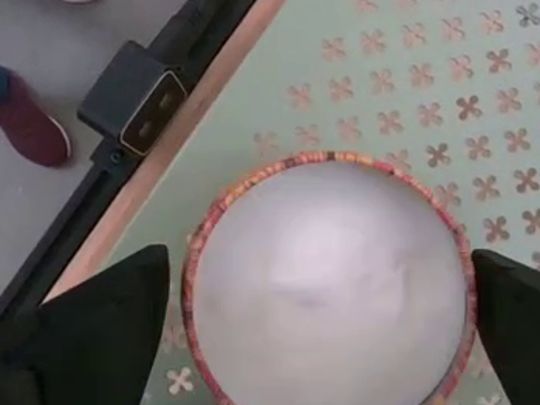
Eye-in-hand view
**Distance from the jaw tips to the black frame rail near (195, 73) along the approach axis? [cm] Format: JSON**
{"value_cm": 19.7}

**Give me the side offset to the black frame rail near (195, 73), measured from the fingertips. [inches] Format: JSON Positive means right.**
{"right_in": -2.2}

